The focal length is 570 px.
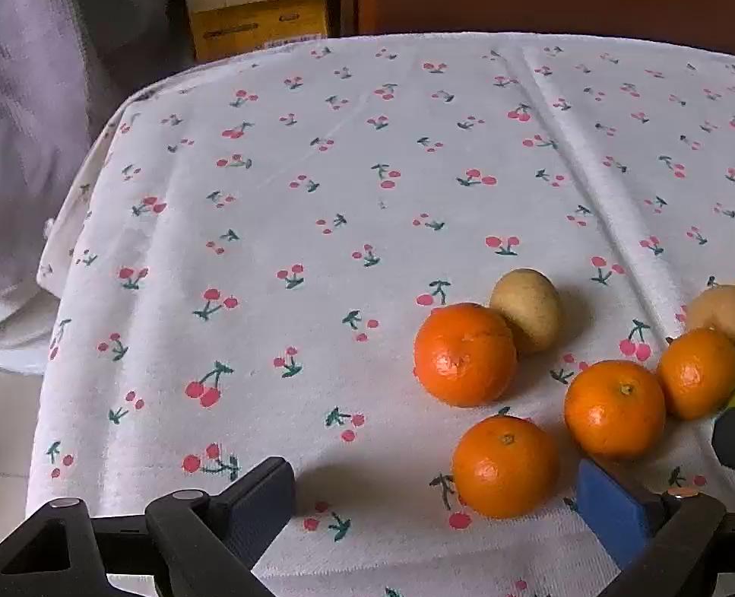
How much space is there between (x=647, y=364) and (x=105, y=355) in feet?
0.66

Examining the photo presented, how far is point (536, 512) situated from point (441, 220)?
0.13m

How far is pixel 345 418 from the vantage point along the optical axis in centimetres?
18.1

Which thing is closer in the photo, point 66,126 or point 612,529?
point 612,529

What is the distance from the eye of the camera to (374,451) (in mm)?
173

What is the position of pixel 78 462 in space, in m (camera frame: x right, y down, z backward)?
(-0.099, 0.053, -0.169)

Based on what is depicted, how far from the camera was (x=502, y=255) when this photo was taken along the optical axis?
22.7 cm

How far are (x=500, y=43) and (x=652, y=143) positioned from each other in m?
0.13

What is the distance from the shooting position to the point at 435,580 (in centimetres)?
14.4

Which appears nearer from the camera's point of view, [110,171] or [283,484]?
[283,484]

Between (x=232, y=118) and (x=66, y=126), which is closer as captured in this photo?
(x=232, y=118)

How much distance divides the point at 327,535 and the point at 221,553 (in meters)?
0.08

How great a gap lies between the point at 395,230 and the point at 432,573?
142 millimetres

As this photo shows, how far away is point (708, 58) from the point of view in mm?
356

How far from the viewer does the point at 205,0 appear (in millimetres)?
445

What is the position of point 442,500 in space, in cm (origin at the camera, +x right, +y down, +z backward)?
(2.2, 6.0, -16.0)

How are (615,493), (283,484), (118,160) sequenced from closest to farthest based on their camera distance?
(615,493) < (283,484) < (118,160)

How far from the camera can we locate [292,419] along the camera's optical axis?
7.12 inches

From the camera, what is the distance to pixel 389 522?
15.6 cm

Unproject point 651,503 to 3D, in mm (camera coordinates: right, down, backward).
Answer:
(55, 40, -96)

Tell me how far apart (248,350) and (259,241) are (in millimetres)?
56

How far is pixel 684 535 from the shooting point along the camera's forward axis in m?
0.08

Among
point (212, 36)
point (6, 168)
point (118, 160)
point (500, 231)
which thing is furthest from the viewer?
point (212, 36)
